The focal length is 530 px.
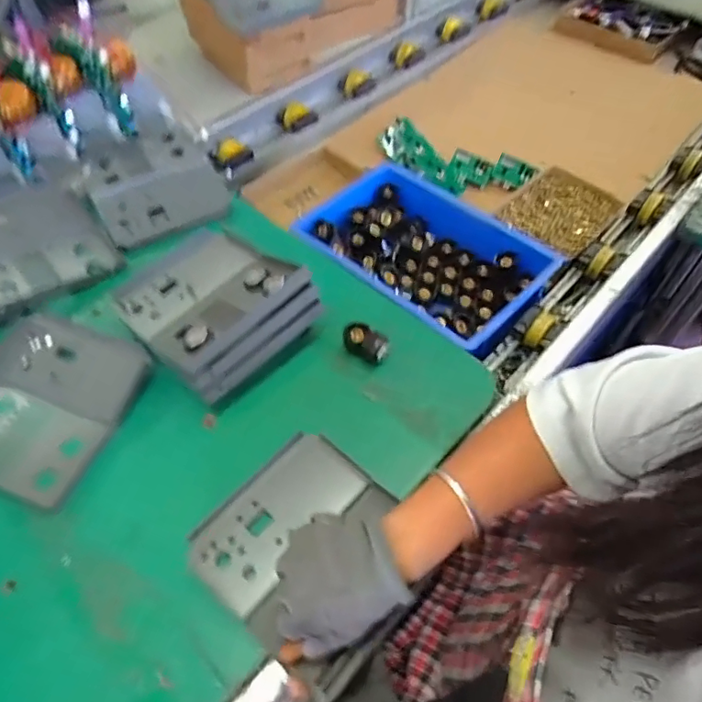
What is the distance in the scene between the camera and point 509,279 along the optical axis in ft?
2.28

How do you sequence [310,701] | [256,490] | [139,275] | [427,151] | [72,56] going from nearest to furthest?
[310,701]
[256,490]
[139,275]
[72,56]
[427,151]

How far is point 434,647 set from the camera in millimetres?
513

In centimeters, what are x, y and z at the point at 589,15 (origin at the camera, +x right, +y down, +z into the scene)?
(53.2, -74.8, 117.1)

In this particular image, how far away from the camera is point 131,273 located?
0.63 meters

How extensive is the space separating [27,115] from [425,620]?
755 millimetres

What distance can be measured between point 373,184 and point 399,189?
0.04 metres

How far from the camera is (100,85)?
0.72m

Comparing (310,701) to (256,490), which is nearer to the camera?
(310,701)

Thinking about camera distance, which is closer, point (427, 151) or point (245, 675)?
point (245, 675)

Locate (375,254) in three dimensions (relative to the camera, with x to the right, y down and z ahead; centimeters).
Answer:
(3.4, -13.1, 71.6)

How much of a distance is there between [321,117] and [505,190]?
0.40m

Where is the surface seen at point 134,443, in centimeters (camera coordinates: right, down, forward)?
(-21.0, 9.0, 51.6)

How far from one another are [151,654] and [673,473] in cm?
39.2

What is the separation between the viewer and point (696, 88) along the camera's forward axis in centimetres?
117.8

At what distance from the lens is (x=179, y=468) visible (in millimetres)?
505

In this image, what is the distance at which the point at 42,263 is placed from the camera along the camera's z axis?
0.64 m

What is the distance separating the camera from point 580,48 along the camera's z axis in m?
1.10

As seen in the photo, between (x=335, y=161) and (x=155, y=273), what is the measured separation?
392 mm

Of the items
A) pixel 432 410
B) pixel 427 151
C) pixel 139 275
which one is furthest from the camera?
pixel 427 151

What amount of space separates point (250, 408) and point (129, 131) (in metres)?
0.49

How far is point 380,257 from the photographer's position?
2.352 feet

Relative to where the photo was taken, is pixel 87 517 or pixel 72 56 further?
pixel 72 56
